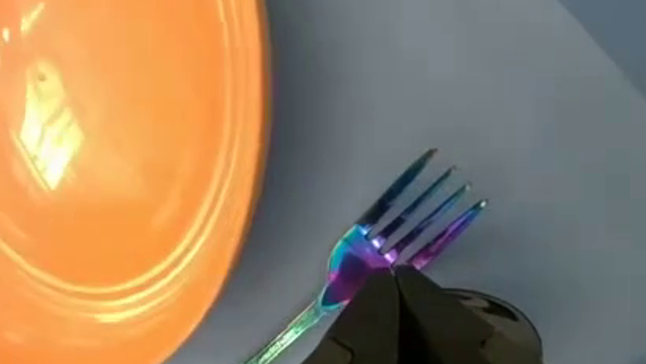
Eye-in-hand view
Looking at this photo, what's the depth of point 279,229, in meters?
0.18 m
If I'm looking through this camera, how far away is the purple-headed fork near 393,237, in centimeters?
16 cm
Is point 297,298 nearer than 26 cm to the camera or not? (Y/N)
Y
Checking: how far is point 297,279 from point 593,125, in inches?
4 in
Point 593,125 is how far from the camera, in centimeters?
13 cm
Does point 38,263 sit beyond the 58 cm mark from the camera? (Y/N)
N
